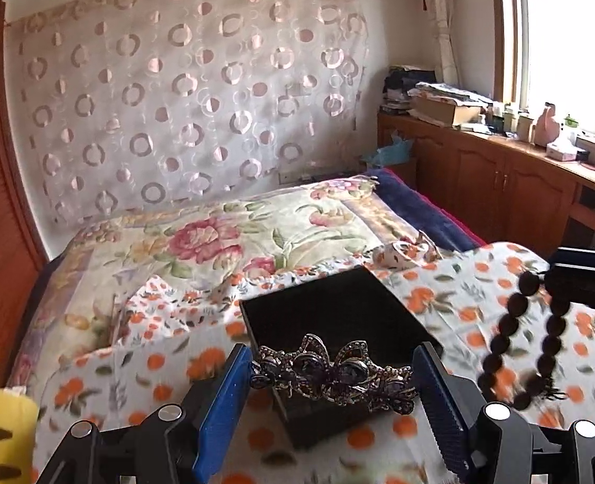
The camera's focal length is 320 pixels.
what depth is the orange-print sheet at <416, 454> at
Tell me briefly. I'd estimate 0.189 metres.
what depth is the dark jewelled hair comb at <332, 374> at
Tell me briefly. I'd estimate 0.117 metres.
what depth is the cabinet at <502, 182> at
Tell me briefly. I'd estimate 1.282 metres.
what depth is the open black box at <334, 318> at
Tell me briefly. I'd estimate 0.315 metres.
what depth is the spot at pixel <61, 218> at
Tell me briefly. I'd estimate 1.729 metres.
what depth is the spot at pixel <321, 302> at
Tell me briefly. I'd estimate 0.308 metres.
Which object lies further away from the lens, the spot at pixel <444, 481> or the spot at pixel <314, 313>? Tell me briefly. That would be the spot at pixel <314, 313>.
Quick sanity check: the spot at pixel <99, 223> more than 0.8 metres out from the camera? yep
